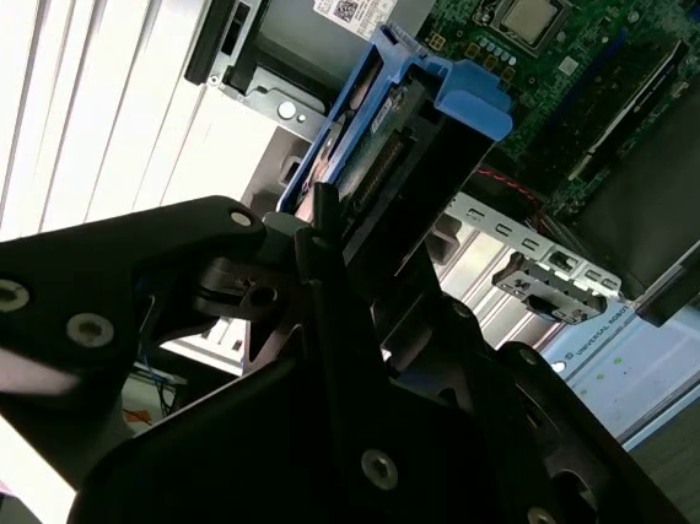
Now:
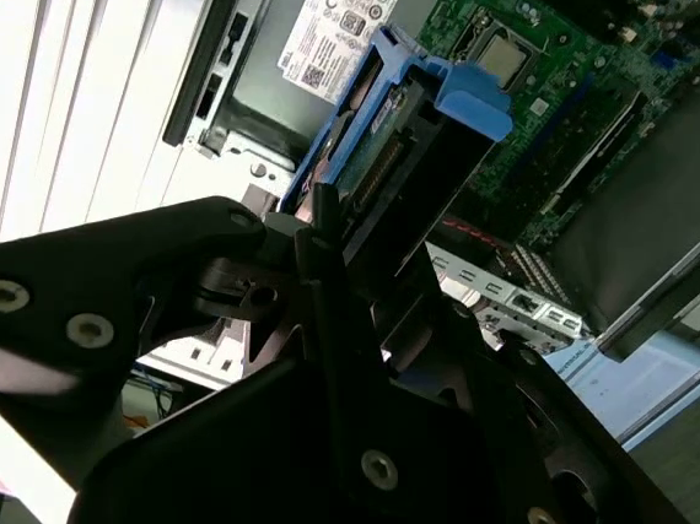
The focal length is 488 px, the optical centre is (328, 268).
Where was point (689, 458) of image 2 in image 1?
[696, 454]
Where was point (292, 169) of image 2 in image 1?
[322, 111]
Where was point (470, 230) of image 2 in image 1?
[507, 180]
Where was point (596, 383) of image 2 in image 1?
[619, 362]
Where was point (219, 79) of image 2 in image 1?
[246, 9]
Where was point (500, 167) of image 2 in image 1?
[526, 131]
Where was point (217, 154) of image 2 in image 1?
[243, 93]
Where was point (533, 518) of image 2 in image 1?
on the gripper
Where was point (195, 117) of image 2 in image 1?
[220, 53]
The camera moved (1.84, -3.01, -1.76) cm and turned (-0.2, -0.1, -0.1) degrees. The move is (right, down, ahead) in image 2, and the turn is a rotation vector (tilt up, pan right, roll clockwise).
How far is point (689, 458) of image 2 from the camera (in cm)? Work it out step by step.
In image 1: (696, 454)
Lens distortion: small
Without the rotation = (696, 454) rotated by (0.2, 0.1, 0.1) degrees = (697, 453)
Shift in x = 697 − 689 = 8 px, too small to triangulate
Estimated depth ≈ 206.2 cm
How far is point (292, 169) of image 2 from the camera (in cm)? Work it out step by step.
In image 1: (322, 111)
Lens distortion: small
Without the rotation = (322, 111) rotated by (0.2, 0.1, 0.1) degrees = (323, 109)
Shift in y = 109 − 169 = -60 px
Pixels from centre = 109 − 268 = -159 px
Depth = (focal length × move down − pixels from centre × move ahead) ÷ shift = (488 × (-3.01) − (-159) × (-1.76)) ÷ (-60) = (-1468.88 − 279.84) ÷ (-60) = -1748.72 ÷ (-60) = 29.1 cm
